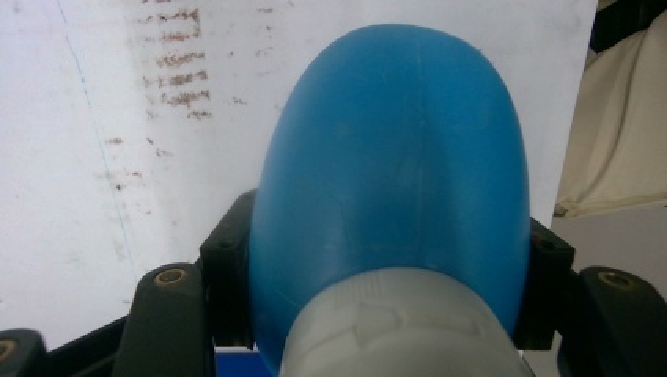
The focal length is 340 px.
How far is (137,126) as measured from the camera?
210mm

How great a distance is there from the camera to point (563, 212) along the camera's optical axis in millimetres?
371

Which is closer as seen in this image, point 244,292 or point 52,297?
point 244,292

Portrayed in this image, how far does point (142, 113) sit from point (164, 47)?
1.66 inches

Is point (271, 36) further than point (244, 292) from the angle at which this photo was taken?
Yes

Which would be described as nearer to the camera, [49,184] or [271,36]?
[271,36]

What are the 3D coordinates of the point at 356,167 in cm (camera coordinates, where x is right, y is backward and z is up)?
(0.5, -7.3, 0.5)

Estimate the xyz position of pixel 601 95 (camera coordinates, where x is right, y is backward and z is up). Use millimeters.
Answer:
(274, -347, 97)

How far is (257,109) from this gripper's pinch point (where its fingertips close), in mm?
125

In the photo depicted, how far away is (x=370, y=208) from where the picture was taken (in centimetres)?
7.2

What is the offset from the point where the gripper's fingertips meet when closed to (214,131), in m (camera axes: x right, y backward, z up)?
(-0.084, -0.099, 0.044)

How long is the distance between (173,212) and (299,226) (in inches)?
7.27

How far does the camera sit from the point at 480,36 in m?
0.200

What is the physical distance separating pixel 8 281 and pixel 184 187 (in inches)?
5.95

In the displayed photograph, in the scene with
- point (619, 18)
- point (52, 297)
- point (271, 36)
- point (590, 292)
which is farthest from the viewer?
point (619, 18)

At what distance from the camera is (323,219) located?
0.072 meters

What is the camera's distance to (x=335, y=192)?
0.073 metres

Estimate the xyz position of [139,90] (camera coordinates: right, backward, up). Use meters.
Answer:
(-0.117, -0.204, 0.060)

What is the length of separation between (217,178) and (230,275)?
15.3cm

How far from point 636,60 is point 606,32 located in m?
0.061

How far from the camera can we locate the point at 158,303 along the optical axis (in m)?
0.067

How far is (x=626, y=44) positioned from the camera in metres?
0.369

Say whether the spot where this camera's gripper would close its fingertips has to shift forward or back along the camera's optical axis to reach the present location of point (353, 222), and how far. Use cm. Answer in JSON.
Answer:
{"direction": "back", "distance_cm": 4.2}

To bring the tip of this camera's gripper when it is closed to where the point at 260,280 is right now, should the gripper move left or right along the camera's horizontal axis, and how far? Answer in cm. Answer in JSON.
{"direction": "left", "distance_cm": 2.6}

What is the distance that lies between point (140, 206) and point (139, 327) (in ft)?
0.625

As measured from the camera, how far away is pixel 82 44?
0.640 feet

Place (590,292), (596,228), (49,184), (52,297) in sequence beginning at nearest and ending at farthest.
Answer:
1. (590,292)
2. (49,184)
3. (52,297)
4. (596,228)
